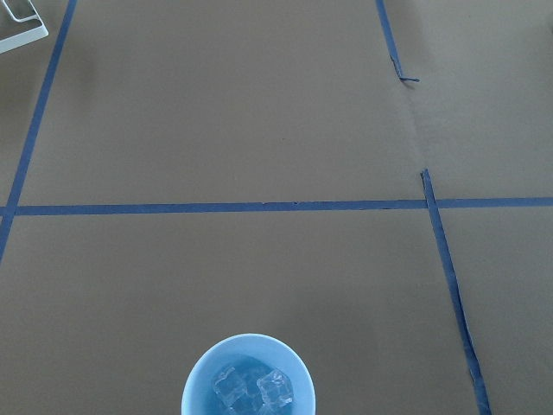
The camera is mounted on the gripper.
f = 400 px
Q: Give me the range from the camera to the surface at (x=447, y=112). Use centimeters.
A: 45.5 cm
Q: Checking: how far is the surface at (x=525, y=291) from my camera right now? Use centimeters.
A: 36.0 cm
Q: Say the depth of the surface at (x=349, y=220). Use centimeters.
A: 38.6 cm
Q: What's the z-distance of the surface at (x=12, y=54) from the camera? Use centimeters.
A: 46.3 cm
Q: Please identify which of the surface at (x=390, y=300) and the surface at (x=346, y=156) is nearest the camera.
A: the surface at (x=390, y=300)
Q: camera to the surface at (x=237, y=309) distance pls
Use centimeters.
A: 34.1 cm
Q: I want to know how far the surface at (x=525, y=291) is from the surface at (x=346, y=156). Use centimeters.
A: 20.8 cm
